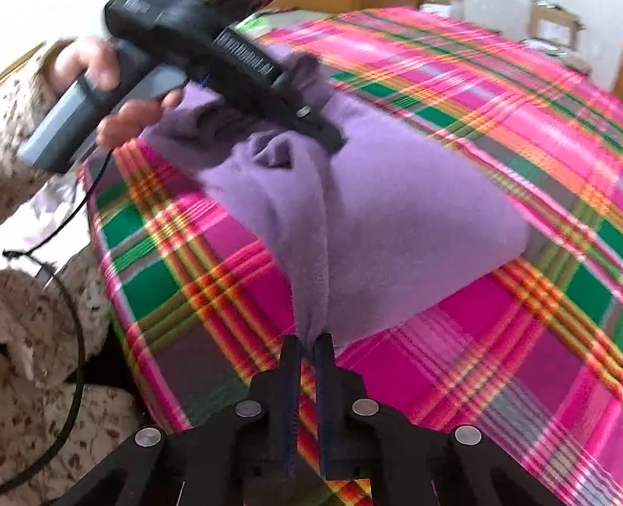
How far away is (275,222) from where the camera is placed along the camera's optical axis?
0.19 m

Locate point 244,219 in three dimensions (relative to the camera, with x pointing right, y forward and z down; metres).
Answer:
(-0.042, 0.200, -0.021)

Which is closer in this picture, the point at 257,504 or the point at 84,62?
the point at 257,504

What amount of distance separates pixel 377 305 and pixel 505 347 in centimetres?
7.2

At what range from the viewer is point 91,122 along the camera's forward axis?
14.9 cm

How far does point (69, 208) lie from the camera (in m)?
0.67

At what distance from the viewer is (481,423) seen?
120 mm

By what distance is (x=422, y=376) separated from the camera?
0.454 ft

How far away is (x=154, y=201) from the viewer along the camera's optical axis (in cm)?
23.1

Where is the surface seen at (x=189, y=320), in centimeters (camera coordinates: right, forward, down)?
(-6.7, 16.8, 3.7)

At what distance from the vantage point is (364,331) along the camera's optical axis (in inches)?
5.98

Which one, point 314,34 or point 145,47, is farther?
point 314,34

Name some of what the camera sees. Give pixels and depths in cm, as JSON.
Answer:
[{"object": "purple fleece garment", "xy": [407, 224], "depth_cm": 16.5}, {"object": "plaid tablecloth", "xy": [576, 171], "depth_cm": 21.4}]

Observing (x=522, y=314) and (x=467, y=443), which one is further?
(x=522, y=314)

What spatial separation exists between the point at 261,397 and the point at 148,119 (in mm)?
171

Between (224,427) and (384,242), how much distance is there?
0.392 ft

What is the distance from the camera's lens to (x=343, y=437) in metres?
0.07

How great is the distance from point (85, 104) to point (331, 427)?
0.20 meters
